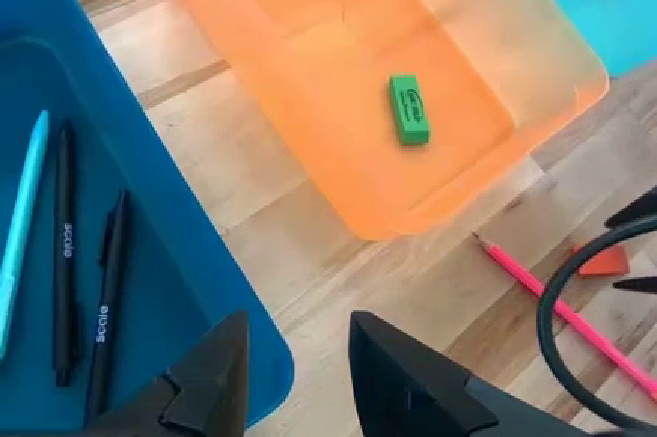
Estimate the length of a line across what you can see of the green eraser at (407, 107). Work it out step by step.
Real span ≈ 5.1 cm
Edge pixels: (398, 75), (418, 145)
Span in pixels = √((418 − 398)² + (145 − 75)²) = 73 px
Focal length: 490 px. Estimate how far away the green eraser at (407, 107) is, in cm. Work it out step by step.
Depth = focal length × real span ÷ span in pixels = 490 × 5.1 ÷ 73 = 34.2 cm
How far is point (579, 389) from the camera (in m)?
0.296
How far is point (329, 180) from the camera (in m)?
0.297
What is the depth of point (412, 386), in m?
0.073
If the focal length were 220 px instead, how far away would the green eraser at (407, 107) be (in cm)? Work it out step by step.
Depth = focal length × real span ÷ span in pixels = 220 × 5.1 ÷ 73 = 15.4 cm
